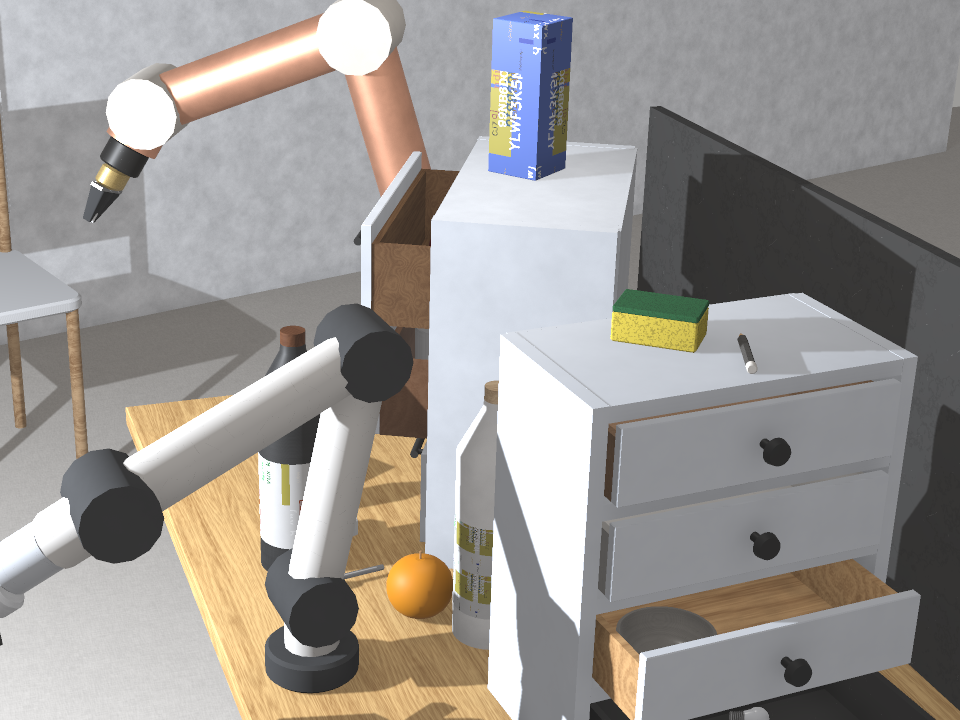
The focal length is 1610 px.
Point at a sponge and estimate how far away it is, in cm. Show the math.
Location: (659, 320)
Opposite edges: (612, 313), (706, 327)
Span in the image = √((706 - 612)² + (327 - 313)²) = 95 px
True span ≈ 9.3 cm
Distance from the camera = focal length · true span / span in the image = 1610 · 9.3 / 95 = 157.6 cm
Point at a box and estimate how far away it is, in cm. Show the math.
Location: (529, 94)
Opposite edges: (525, 178), (533, 12)
Span in the image = √((533 - 525)² + (178 - 12)²) = 166 px
True span ≈ 20.4 cm
Distance from the camera = focal length · true span / span in the image = 1610 · 20.4 / 166 = 197.9 cm
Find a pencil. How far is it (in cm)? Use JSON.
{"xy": [747, 354], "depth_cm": 155.7}
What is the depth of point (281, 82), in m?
2.369
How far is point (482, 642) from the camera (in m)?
1.842
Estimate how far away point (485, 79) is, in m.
5.226
